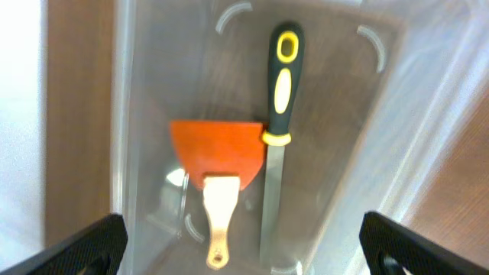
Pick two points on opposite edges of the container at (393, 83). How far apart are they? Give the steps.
Actual span ≈ 36.0 cm
Opposite edges: (113, 137), (454, 137)
Span in the image = 454 − 113 = 341 px
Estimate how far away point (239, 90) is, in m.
0.244
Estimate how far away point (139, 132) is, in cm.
30.4
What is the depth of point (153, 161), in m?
0.310
